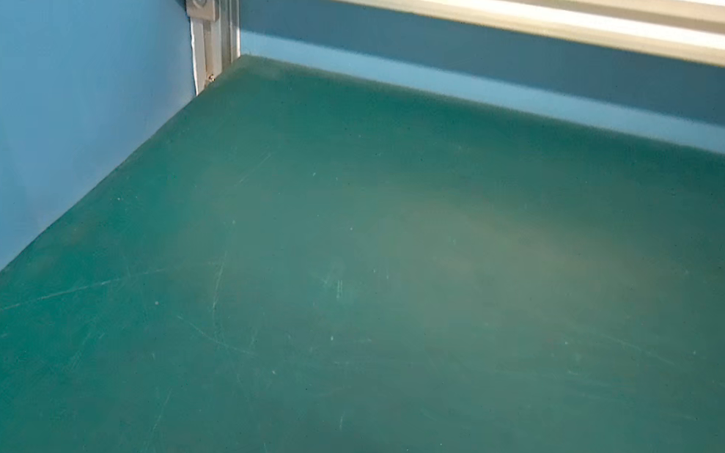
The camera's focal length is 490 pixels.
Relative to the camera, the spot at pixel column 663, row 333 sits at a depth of 10.9 inches.
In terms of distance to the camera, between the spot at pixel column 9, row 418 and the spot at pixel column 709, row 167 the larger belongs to the spot at pixel column 709, row 167.
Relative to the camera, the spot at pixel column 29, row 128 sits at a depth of 11.9 inches.
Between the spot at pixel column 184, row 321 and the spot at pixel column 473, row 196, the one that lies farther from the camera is the spot at pixel column 473, row 196.
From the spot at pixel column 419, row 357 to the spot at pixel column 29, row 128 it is 11.1 inches.
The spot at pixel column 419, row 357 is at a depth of 9.4 inches.
